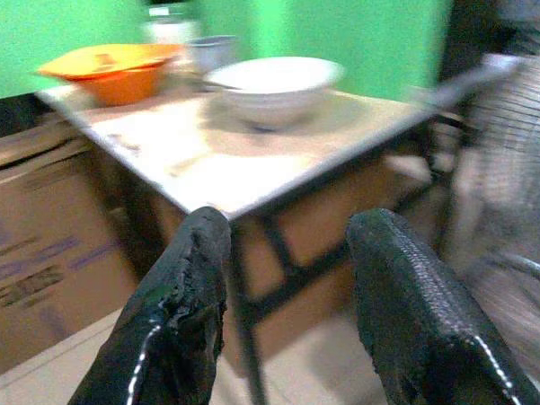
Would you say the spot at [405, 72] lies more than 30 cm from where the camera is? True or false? true
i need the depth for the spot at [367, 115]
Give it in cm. 46.6
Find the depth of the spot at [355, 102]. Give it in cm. 50.9
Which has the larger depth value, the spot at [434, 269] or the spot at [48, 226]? spot at [48, 226]
